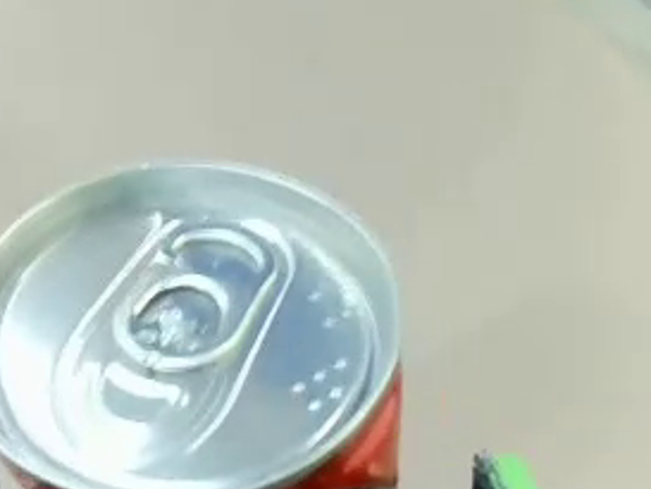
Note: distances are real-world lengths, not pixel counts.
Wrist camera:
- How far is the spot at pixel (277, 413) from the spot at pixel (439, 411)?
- 12.8cm.
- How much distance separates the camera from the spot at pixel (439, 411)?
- 21.2cm.
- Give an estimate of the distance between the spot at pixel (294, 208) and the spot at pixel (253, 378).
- 2.5cm.
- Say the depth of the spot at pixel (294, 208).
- 10.9cm.
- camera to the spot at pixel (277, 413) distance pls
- 9.0cm.
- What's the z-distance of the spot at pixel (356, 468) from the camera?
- 9.5cm.
